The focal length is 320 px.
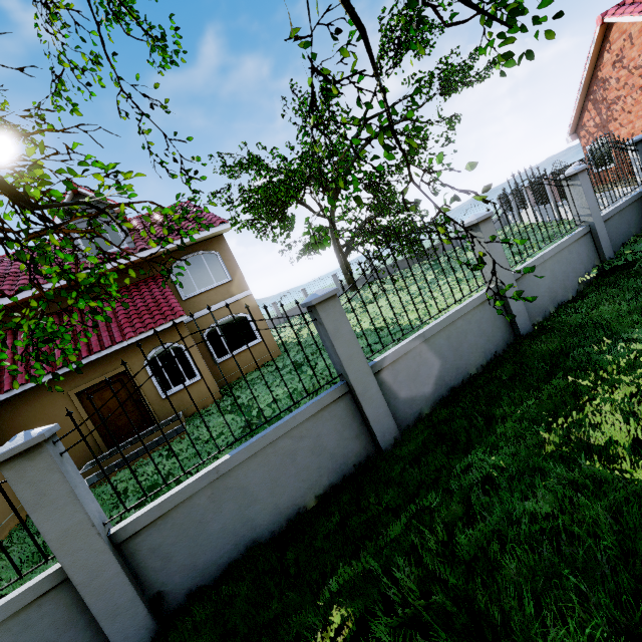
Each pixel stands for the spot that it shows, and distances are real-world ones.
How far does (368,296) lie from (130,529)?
18357mm

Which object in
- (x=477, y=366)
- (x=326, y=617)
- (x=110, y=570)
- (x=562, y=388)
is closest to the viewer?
(x=326, y=617)

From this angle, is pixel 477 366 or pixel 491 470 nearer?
pixel 491 470

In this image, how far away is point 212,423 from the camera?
9008mm

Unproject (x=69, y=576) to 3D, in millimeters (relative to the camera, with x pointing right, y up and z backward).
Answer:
(-2517, -2557, -3215)

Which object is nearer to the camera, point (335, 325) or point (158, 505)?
point (158, 505)

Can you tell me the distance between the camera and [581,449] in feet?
10.7

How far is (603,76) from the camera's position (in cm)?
1355

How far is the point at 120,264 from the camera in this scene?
14.4 feet

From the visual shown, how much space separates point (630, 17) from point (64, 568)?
64.7 feet

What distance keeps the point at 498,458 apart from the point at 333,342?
2392 mm

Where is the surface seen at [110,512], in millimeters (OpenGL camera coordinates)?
(-4143, -3767, -6328)

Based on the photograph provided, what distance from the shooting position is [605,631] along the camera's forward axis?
1984mm

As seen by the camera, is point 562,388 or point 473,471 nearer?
point 473,471

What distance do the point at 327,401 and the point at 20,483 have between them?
11.1 ft

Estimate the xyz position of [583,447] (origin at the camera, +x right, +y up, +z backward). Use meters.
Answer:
(2.83, -1.37, -3.46)

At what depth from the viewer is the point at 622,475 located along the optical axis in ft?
9.43

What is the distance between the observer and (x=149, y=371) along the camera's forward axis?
10805 mm

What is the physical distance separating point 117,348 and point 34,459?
315 inches

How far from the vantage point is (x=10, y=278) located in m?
11.7

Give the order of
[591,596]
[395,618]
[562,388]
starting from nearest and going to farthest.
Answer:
[591,596] < [395,618] < [562,388]

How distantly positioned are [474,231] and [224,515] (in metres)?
6.17

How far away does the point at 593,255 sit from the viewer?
301 inches
